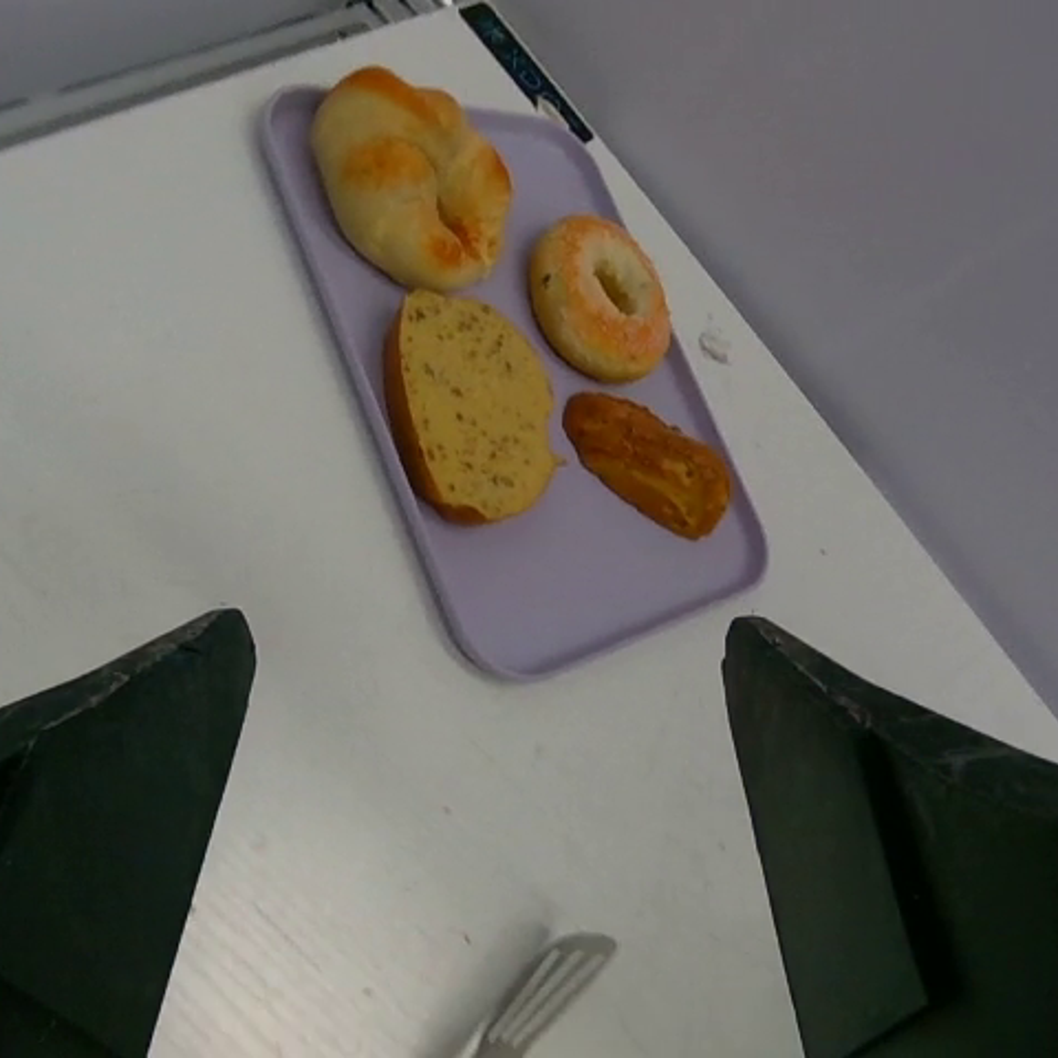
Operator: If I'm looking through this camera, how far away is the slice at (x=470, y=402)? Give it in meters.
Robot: 0.385 m.
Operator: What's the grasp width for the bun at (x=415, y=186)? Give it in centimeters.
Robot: 10.9 cm.
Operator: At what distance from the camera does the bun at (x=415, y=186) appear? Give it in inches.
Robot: 15.7 in.
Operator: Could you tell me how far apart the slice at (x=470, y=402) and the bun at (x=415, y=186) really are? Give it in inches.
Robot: 4.2 in.
